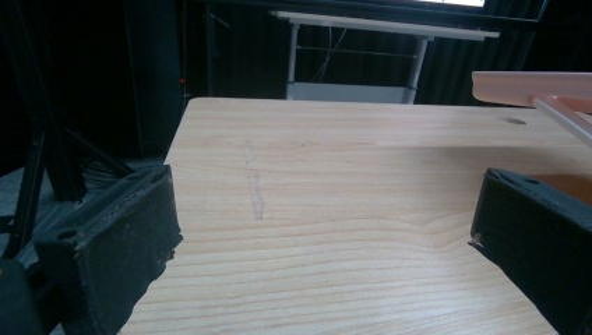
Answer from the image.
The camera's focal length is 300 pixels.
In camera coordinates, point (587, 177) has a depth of 0.334 meters.
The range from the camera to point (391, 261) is 0.199 meters.
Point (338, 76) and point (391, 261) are 1.288 meters apart.
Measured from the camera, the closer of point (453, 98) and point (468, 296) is point (468, 296).
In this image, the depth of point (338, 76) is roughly 1.387 meters.
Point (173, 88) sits 1.246 meters from the camera.
